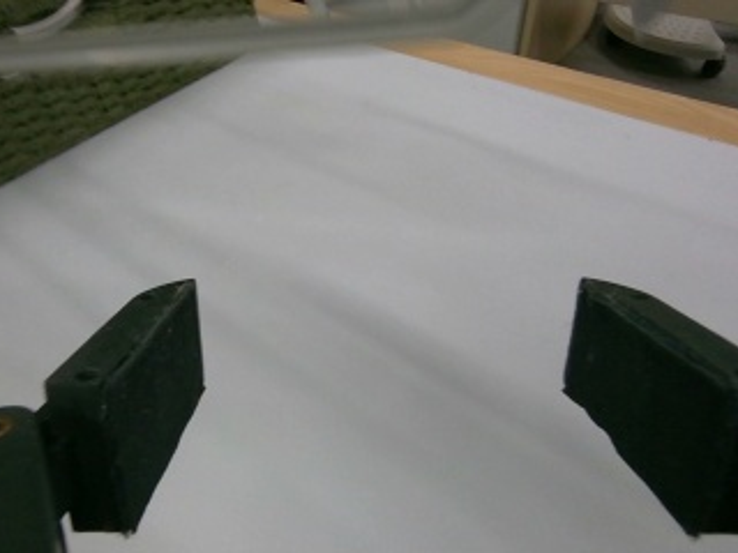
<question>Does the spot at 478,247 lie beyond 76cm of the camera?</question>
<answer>no</answer>
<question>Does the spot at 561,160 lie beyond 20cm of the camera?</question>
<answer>yes</answer>
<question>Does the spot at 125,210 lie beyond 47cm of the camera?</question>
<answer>no</answer>
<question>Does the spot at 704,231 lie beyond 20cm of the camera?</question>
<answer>yes</answer>
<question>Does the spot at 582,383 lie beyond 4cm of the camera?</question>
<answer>yes</answer>
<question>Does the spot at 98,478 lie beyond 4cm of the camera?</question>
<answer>yes</answer>
